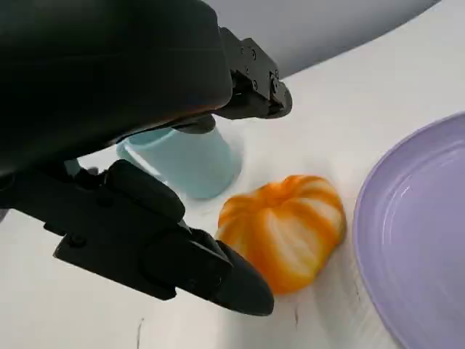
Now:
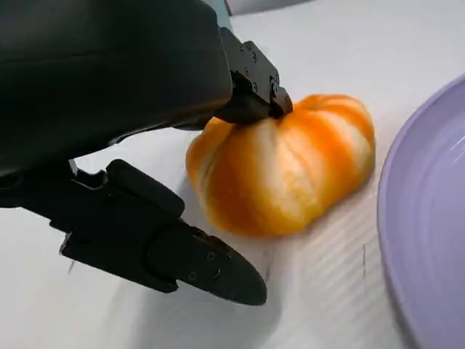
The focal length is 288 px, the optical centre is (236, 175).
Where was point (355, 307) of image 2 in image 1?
[360, 325]
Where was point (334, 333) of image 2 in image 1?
[352, 346]
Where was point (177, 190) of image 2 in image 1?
hidden
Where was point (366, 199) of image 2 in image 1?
[347, 246]
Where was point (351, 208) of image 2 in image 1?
[339, 255]
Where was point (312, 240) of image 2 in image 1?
[319, 284]
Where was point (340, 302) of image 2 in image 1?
[350, 324]
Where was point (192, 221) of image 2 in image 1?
hidden
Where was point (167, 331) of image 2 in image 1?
out of view
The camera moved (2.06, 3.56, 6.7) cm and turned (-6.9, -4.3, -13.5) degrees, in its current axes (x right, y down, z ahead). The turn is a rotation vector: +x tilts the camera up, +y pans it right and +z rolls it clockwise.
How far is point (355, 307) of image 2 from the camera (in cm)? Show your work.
In image 1: (360, 325)
Lens distortion: small
Corrected for the turn = (360, 325) rotated by (6.9, 4.3, 13.5) degrees = (344, 313)
Disparity in x = 344 − 355 = -11 px
Pixels from centre = 344 − 236 = 108 px
Depth = (focal length × move right − pixels from centre × move ahead) ÷ disparity = (288 × 2.06 − 108 × 6.7) ÷ (-11) = (593.28 − 723.6) ÷ (-11) = -130.32 ÷ (-11) = 11.8 cm
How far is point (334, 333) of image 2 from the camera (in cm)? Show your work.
In image 1: (352, 346)
Lens distortion: small
Corrected for the turn = (352, 346) rotated by (6.9, 4.3, 13.5) degrees = (331, 329)
Disparity in y = 329 − 333 = -4 px, too small to triangulate
Depth ≈ 11.8 cm
